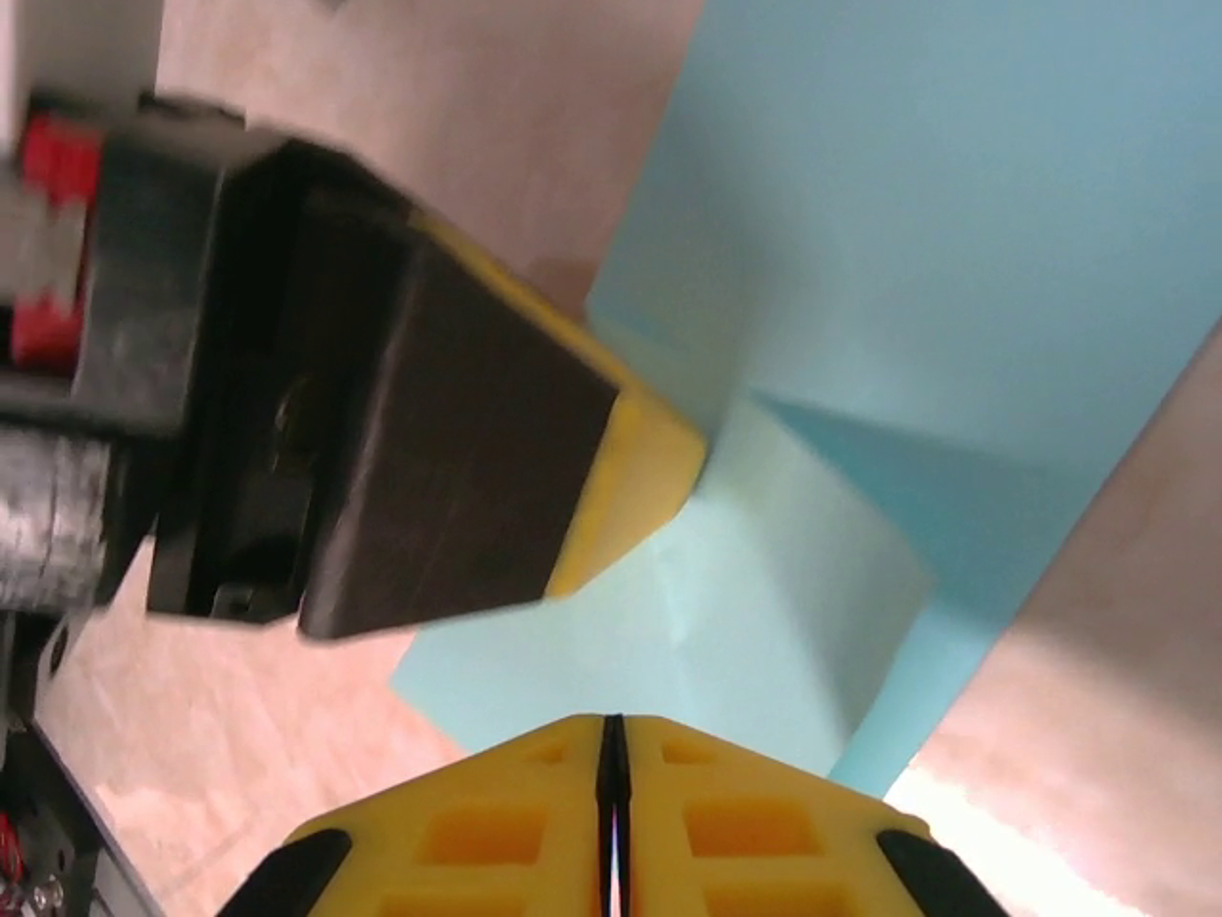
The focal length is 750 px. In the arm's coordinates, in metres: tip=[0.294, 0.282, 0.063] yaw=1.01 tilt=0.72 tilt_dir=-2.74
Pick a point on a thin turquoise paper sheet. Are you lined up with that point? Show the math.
Thin turquoise paper sheet: pixel (923, 228)
Going straight down, the gripper lands at: (786, 644)
Offset right in the picture ≈ 0.023 m
Offset up in the picture ≈ 0.071 m
Picture right, in the arm's axes = (cos(yaw), sin(yaw)) = (cos(1.01), sin(1.01)) = (0.532, 0.847)
Picture up, in the arm's axes = (-sin(yaw), cos(yaw)) = (-0.847, 0.532)
Move = offset right × picture right + offset up × picture up = 0.023 × (0.532, 0.847) + 0.071 × (-0.847, 0.532) = (-0.048, 0.057) m
Target = tip + move = (0.294, 0.282) + (-0.048, 0.057) = (0.246, 0.339) m
Distance to move = √((-0.048)² + 0.057²) = 0.075 m
Lined up (within 0.02 m)? 0.075 ≥ 0.02, so no
